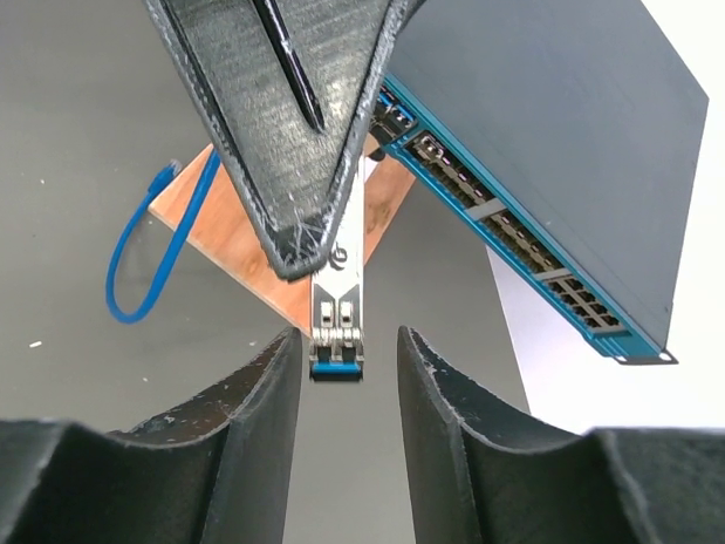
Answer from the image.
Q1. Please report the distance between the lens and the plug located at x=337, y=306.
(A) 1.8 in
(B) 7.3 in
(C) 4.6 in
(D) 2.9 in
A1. C

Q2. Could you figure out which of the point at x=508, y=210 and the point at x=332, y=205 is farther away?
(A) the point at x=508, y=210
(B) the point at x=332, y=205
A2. A

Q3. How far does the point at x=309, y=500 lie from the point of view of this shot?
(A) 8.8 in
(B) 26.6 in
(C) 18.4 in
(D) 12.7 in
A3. C

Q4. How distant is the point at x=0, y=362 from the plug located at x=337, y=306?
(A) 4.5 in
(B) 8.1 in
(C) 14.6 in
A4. C

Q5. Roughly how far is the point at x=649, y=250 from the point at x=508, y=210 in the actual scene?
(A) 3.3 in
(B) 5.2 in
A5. B

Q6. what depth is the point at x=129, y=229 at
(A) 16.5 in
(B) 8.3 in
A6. A

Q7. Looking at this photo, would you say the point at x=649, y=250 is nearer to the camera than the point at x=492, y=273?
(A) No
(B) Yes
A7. B

